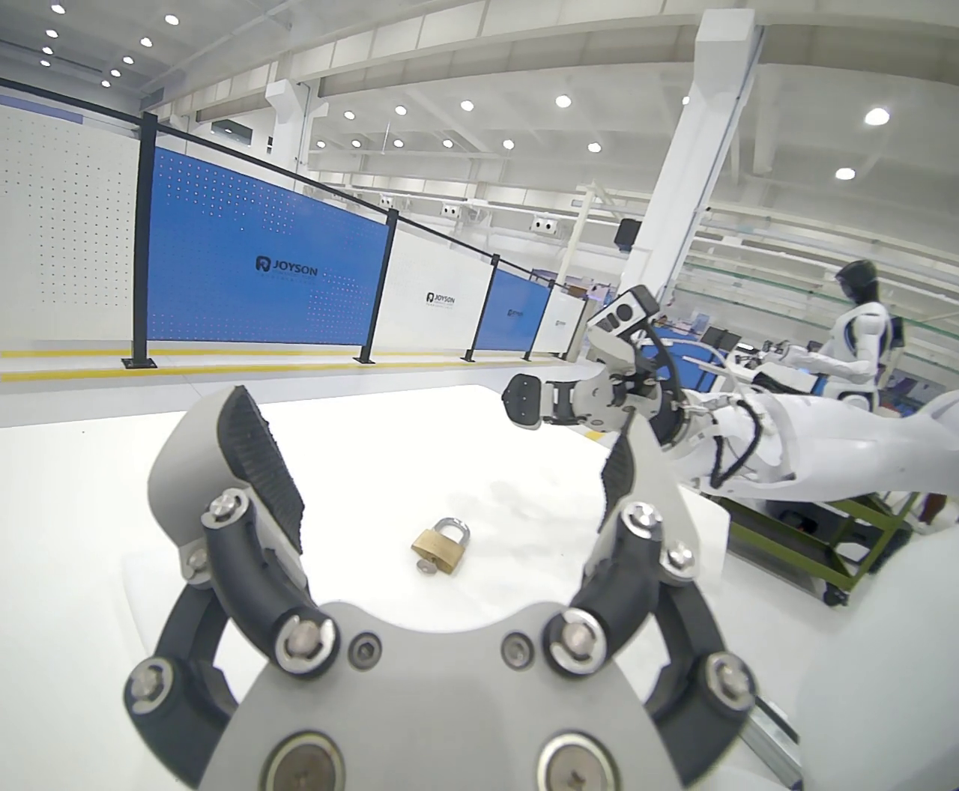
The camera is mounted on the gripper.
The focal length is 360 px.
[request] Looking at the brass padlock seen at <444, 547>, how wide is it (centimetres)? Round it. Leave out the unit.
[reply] 5
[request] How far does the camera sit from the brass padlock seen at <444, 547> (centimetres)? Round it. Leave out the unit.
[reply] 34
